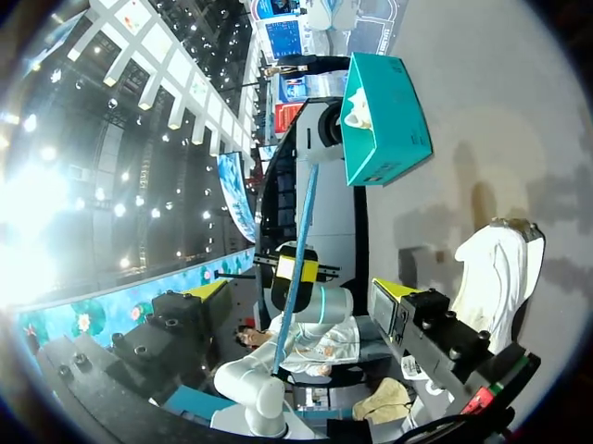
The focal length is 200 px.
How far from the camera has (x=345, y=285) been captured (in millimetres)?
2578

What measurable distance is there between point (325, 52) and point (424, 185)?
588.3 centimetres

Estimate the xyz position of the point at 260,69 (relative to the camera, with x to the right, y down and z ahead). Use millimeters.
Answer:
(-1603, -5770, 6256)

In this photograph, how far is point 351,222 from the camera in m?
2.679

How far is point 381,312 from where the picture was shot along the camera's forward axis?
0.091 m

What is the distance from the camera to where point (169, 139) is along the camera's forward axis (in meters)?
4.695

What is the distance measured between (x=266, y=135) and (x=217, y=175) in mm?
2241

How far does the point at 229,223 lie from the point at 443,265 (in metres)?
6.855

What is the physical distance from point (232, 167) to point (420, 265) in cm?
649.4

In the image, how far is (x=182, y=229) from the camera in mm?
5259

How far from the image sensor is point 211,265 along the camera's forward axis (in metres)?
6.030

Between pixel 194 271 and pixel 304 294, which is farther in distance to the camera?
pixel 194 271

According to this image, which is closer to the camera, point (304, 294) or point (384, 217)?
point (304, 294)

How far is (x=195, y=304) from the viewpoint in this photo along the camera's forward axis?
0.224 feet

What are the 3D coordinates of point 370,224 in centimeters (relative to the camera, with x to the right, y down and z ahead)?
(33.9, 5.4, 92.2)

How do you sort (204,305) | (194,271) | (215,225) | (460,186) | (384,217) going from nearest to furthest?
1. (204,305)
2. (460,186)
3. (384,217)
4. (194,271)
5. (215,225)

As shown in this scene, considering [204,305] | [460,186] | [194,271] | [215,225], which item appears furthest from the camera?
[215,225]

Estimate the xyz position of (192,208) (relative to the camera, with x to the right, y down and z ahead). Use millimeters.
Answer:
(-3448, -149, 5590)

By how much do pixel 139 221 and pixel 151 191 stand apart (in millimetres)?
896

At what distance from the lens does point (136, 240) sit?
3830 mm

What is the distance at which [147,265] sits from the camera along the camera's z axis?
4.049m

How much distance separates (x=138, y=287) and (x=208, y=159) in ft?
15.588

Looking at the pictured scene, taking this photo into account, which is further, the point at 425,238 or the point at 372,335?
the point at 372,335
